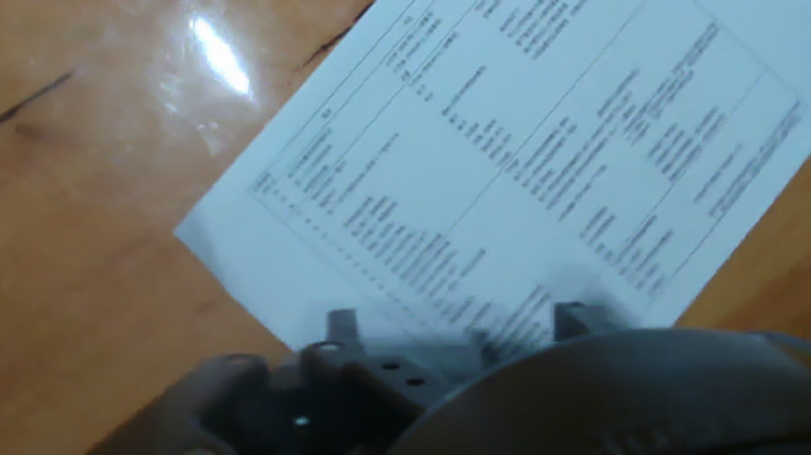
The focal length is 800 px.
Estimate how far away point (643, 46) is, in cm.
39.6
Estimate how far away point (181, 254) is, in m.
0.375
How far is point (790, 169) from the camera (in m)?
0.398
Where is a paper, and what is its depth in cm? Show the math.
Location: (548, 133)
Endpoints: (368, 11), (694, 295)
Apparent size = √((694 - 368)² + (295 - 11)²) = 432 px
True size ≈ 21.0 cm
Depth = focal length × true size / apparent size = 800 × 21.0 / 432 = 38.9 cm
